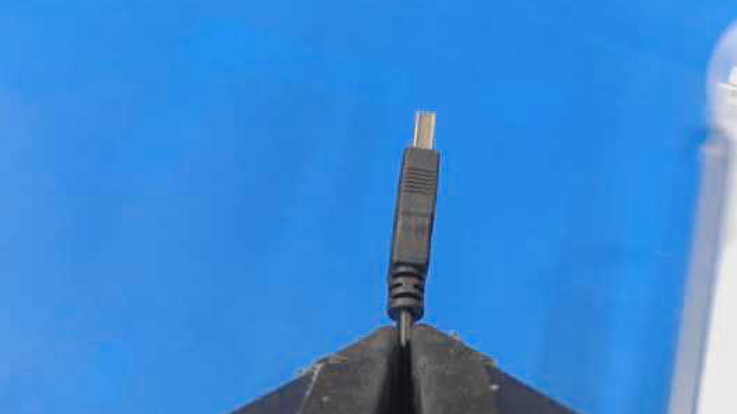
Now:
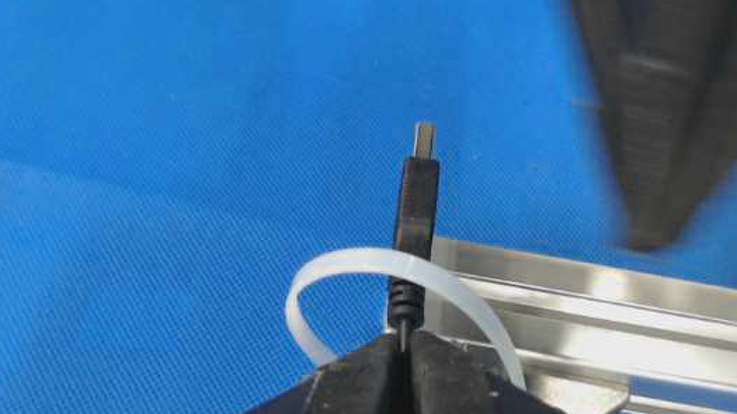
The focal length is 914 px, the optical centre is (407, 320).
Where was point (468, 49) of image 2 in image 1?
out of view
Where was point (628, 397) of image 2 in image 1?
out of view
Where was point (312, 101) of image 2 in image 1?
out of view
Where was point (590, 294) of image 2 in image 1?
out of view
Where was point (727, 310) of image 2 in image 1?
out of view
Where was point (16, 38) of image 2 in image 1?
out of view
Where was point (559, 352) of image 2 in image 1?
out of view
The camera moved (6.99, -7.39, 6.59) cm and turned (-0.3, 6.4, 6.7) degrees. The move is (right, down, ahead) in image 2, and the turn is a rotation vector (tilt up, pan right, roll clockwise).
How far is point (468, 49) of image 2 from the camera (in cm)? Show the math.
In image 1: out of view, so can't triangulate
Depth ≈ 25.8 cm
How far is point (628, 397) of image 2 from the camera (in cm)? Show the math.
In image 1: out of view, so can't triangulate
Depth ≈ 19.0 cm
